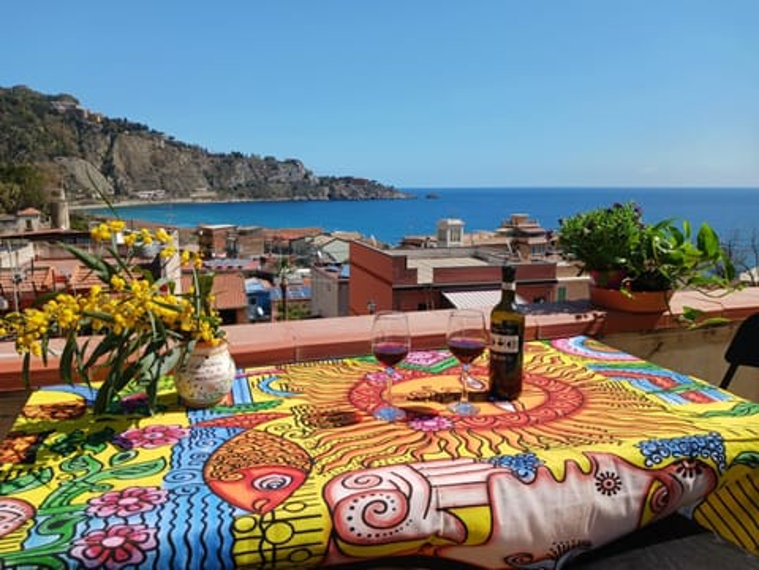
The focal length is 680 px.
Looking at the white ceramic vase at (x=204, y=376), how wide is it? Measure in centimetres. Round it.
The white ceramic vase at (x=204, y=376): about 15 cm.

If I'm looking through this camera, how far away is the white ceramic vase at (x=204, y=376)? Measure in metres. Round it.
Around 1.43 m.

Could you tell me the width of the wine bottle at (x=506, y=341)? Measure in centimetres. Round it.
It measures about 7 cm.

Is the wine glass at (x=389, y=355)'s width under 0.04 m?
no

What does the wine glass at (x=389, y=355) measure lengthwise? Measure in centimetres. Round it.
Around 23 cm, longest side.

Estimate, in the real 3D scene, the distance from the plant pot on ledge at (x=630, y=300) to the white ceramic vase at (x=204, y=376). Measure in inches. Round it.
They're about 57 in apart.

